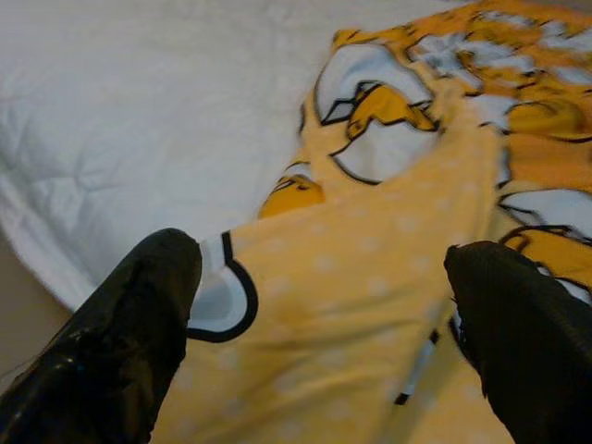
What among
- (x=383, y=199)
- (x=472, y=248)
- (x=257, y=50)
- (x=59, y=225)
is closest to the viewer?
(x=472, y=248)

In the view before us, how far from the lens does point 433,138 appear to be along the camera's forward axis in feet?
1.178

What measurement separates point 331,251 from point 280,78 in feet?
1.467

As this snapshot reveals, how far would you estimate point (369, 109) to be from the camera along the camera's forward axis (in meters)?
0.400

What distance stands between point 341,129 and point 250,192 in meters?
0.119

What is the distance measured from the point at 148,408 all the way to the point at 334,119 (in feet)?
1.240

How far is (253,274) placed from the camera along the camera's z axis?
208mm

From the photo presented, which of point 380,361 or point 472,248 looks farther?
point 380,361

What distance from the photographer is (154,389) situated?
0.237 feet

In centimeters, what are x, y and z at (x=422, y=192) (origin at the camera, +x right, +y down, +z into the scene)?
(8.7, -1.9, 26.1)

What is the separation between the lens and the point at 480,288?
8.7 centimetres

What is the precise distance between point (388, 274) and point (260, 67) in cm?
50.9

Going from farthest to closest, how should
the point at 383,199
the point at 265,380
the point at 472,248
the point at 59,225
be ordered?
the point at 59,225
the point at 383,199
the point at 265,380
the point at 472,248

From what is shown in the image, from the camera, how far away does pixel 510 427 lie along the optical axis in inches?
2.93

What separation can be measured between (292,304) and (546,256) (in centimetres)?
22.2

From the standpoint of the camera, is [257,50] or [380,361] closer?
[380,361]

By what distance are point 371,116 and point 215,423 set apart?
1.050 ft

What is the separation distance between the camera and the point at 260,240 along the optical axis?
23.3 centimetres

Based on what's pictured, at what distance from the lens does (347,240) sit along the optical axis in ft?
0.724

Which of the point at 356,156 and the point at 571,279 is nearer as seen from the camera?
the point at 571,279

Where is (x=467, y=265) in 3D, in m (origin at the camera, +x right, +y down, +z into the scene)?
(0.042, 0.011, 0.093)

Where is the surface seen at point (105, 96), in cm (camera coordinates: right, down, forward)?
(-26.7, -17.2, 52.0)

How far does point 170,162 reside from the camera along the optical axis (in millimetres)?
413
